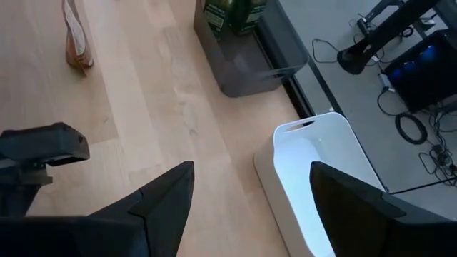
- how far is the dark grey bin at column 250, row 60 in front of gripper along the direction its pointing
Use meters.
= 0.363
